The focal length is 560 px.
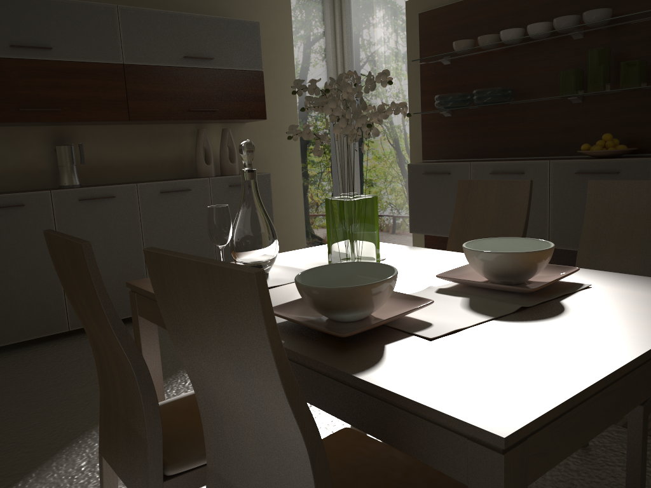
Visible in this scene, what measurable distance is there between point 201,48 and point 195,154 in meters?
0.81

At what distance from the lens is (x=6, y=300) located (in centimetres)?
362

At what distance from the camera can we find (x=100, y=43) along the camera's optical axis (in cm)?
383

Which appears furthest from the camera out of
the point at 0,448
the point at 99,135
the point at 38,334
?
the point at 99,135

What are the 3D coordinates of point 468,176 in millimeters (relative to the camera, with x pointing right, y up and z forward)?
(1039, 493, 4104)

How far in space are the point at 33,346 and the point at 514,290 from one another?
3.43 meters

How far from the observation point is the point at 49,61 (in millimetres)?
3649

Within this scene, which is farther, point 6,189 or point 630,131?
point 6,189

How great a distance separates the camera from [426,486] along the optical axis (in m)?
1.16

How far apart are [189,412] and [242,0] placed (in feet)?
13.7

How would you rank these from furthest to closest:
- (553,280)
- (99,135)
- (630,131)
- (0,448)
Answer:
(99,135), (630,131), (0,448), (553,280)

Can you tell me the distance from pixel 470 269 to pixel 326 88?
2.12ft

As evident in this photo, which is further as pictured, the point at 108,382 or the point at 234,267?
the point at 108,382

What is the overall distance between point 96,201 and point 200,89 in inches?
45.5

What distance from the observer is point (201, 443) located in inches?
54.8

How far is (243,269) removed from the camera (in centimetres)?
79

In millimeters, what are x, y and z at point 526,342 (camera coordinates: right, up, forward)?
(387, -189, 1084)

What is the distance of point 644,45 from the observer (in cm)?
338

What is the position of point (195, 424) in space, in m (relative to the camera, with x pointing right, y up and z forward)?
(-0.34, -0.47, 1.48)

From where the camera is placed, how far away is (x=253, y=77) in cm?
460

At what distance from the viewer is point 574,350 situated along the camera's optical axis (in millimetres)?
1029

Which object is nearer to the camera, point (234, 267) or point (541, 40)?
point (234, 267)

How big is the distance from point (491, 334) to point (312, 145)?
183 inches
